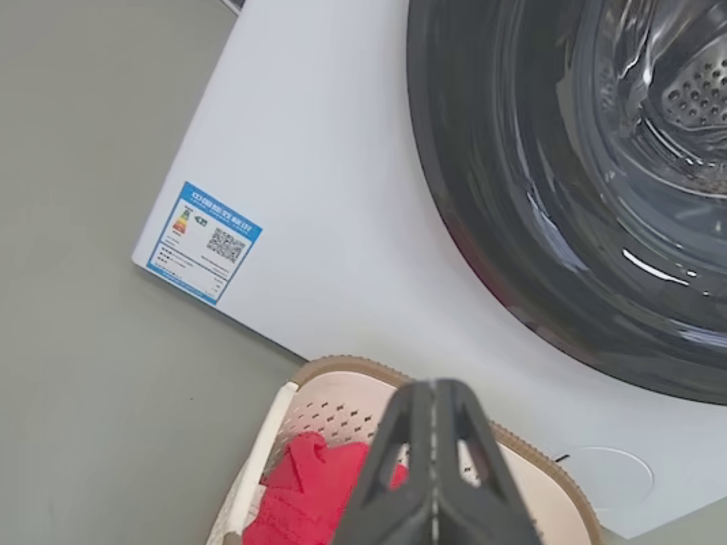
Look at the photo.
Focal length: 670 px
depth to the spot at <218, 499> (cm): 54
extra camera distance the spot at <722, 537> compared to the spot at <166, 532> (cm): 32
direct distance the spot at <22, 231>–the spot at <166, 532> (cm): 29
est. distance the spot at <707, 184> to the spot at <133, 354> (cm): 47
the spot at <707, 184> depth (cm): 44
